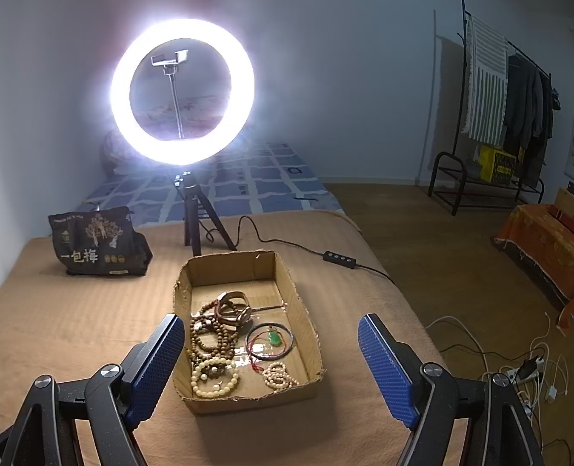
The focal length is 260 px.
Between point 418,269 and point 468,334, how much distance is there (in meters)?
0.40

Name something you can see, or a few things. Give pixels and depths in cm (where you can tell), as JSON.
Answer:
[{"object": "tripod", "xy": [191, 216], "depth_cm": 47.1}, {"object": "green pendant", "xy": [272, 337], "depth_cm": 36.6}, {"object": "small pale bead strand", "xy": [278, 374]}, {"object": "black printed bag", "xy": [98, 240], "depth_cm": 43.7}, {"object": "shallow cardboard box", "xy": [303, 308], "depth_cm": 35.0}, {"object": "leather band", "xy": [233, 304]}]

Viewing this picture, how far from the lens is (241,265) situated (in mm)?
462

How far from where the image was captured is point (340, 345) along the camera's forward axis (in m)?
0.36

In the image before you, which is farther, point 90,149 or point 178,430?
point 90,149

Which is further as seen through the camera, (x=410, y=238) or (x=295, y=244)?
(x=410, y=238)

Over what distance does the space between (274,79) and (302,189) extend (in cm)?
99.0

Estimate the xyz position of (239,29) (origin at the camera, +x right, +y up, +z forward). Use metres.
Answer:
(-0.268, 1.267, 1.234)

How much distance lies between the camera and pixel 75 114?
744 millimetres

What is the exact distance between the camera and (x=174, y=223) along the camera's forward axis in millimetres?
665

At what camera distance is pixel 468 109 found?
4.329ft

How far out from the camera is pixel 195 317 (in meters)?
0.38

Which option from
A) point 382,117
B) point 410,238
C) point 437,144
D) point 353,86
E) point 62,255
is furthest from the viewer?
point 437,144

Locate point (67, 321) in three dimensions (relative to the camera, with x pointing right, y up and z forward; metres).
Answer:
(-0.413, -0.162, 0.341)

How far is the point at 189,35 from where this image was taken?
0.30 meters

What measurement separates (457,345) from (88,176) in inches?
64.06

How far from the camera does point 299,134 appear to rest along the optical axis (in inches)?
66.44

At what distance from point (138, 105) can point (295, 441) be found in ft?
1.84
